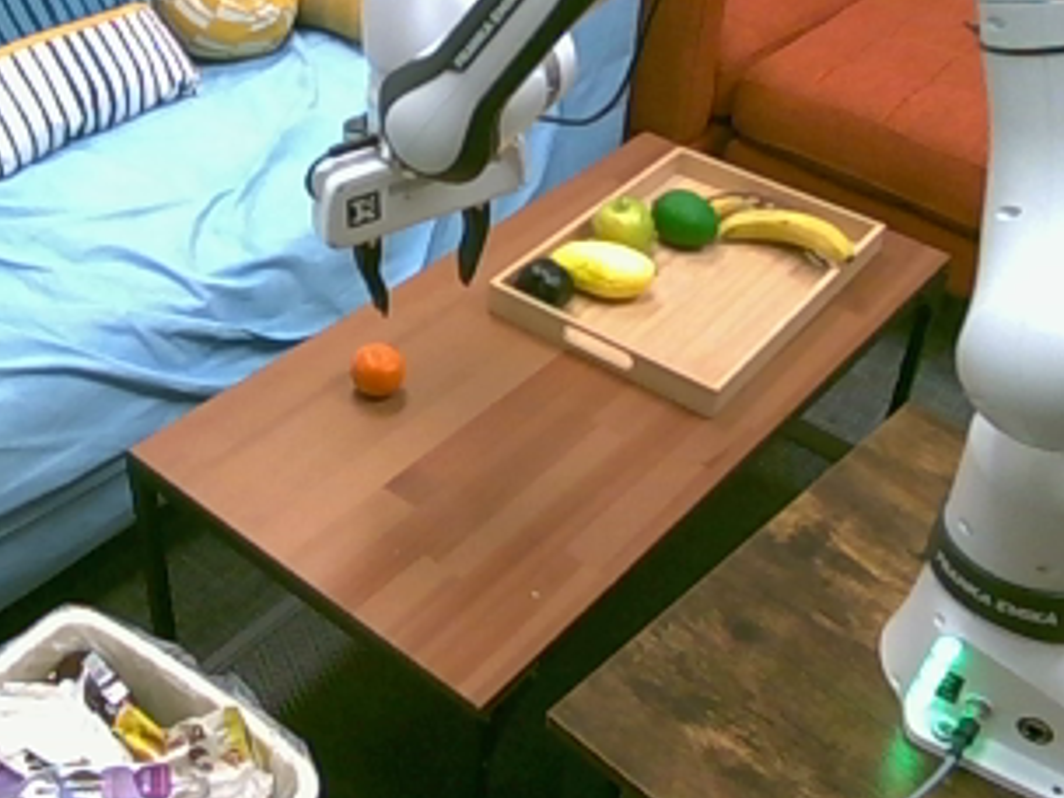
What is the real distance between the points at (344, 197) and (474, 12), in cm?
26.7
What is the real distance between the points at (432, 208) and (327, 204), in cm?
10.4
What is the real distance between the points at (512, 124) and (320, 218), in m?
0.23
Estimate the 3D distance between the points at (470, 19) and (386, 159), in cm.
24.2
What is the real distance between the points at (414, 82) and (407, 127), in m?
0.03
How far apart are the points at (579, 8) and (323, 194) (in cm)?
33.4
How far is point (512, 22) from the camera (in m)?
0.93
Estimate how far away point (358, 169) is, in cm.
116.3
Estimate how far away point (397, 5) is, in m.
1.07
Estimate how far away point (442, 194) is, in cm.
121.9
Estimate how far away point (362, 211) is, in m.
1.19
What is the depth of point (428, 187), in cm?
120.7
